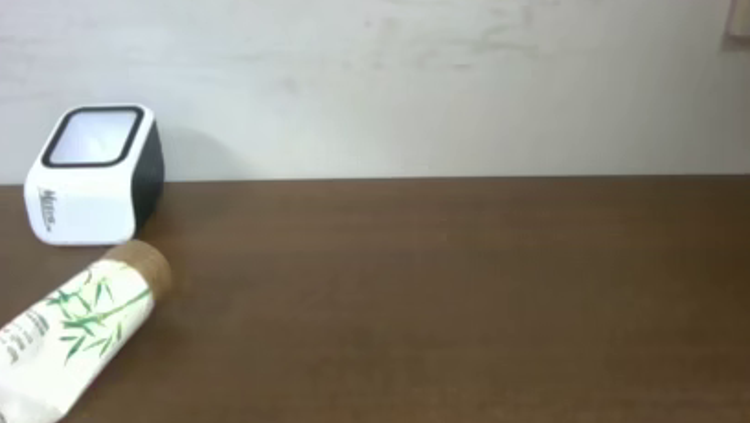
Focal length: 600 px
If the image is read out row by row starting from the top, is the tube reached after the white barcode scanner? -> yes
Pushing the white barcode scanner from its right side in the image, would it travel toward the edge or the middle of the photo? -> the edge
If the white barcode scanner and the tube were towed in a line straight toward the camera, would the tube be in front? -> yes
Which side edge of the image, left or right, would the tube reach if pushed sideways along the longest route out? -> right
Suppose the tube and the white barcode scanner were aligned directly in front of the lens, one behind the other. Which would be hidden, the tube or the white barcode scanner? -> the white barcode scanner
If you swept your eyes down from the top edge of the picture, which of the tube or the white barcode scanner would you come to first? -> the white barcode scanner
